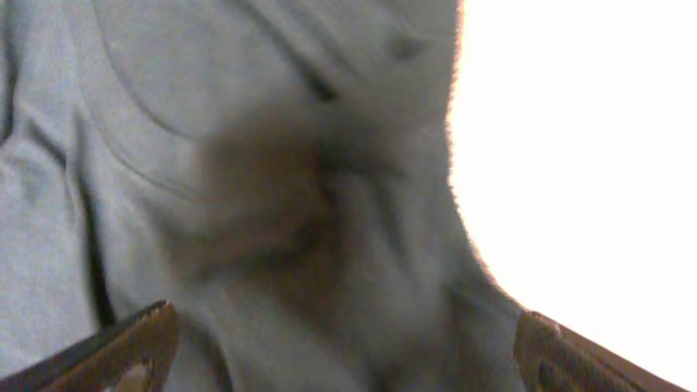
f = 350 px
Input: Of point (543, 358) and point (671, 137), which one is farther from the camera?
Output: Point (671, 137).
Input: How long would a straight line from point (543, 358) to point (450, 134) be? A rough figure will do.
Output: 90 mm.
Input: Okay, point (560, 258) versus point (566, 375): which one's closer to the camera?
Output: Point (566, 375).
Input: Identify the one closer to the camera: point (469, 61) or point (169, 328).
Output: Point (169, 328).
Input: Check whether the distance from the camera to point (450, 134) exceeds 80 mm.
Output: Yes.
